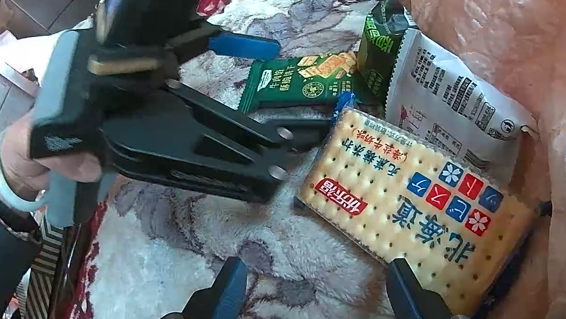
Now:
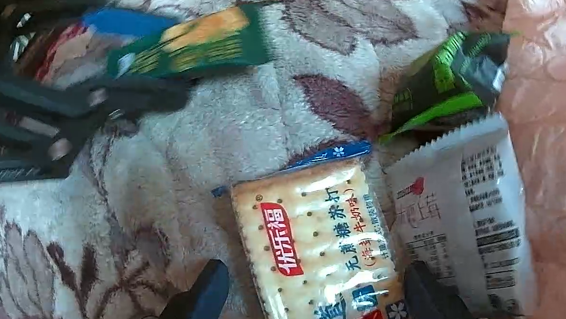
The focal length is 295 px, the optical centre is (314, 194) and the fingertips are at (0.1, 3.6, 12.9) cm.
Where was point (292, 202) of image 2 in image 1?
[331, 169]
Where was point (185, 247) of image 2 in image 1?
[280, 240]
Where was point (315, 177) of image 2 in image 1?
[333, 144]
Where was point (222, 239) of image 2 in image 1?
[306, 220]
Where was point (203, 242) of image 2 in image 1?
[292, 228]
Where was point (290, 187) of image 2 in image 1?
[324, 163]
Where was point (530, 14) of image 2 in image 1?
out of view
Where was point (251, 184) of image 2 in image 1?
[305, 182]
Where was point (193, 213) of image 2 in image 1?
[276, 216]
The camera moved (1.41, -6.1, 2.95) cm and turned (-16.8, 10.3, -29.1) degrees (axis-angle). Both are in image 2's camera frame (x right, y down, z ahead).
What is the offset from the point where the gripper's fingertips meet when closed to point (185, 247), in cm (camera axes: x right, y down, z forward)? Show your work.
Same point in image 1: (280, 240)
Lens distortion: significant, but it mostly cancels in the depth
With the camera's turn undone = (280, 240) rotated by (16.8, -10.3, 29.1) degrees = (229, 119)
Disparity in y = 119 - 247 = -128 px
Pixels from centre = 119 - 194 = -75 px
Depth = (focal length × move down - pixels from centre × move ahead) / disparity = (295 × (-6.1) - (-75) × 2.95) / (-128) = (-1799.5 - (-221.25)) / (-128) = -1578.25 / (-128) = 12.3 cm
Right of the camera ≈ -5.9 cm
Down from the camera ≈ 2.4 cm
From the fingertips = (right, down, depth) - fingertips = (-5.9, 2.4, 12.3) - (0.1, 3.6, 12.9) = (-6.0, -1.2, -0.6) cm
Would closing now pinch that exact spot? no
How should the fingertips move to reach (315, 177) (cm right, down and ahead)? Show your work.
Same point in image 1: (333, 144)
Lens distortion: small
With the camera's turn undone = (333, 144) rotated by (16.8, -10.3, 29.1) degrees = (328, 55)
Disparity in y = 55 - 177 = -122 px
Pixels from centre = 55 - 194 = -139 px
Depth = (focal length × move down - pixels from centre × move ahead) / disparity = (295 × (-6.1) - (-139) × 2.95) / (-122) = (-1799.5 - (-410.05)) / (-122) = -1389.45 / (-122) = 11.4 cm
Right of the camera = (x - centre x) × depth / focal length = (315 - 314) × 11.4 / 295 = 0.0 cm
Down from the camera = (y - centre y) × depth / focal length = (177 - 194) × 11.4 / 295 = -0.7 cm
From the fingertips = (right, down, depth) - fingertips = (0.0, -0.7, 11.4) - (0.1, 3.6, 12.9) = (-0.1, -4.3, -1.5) cm
Would closing now pinch that exact spot? no
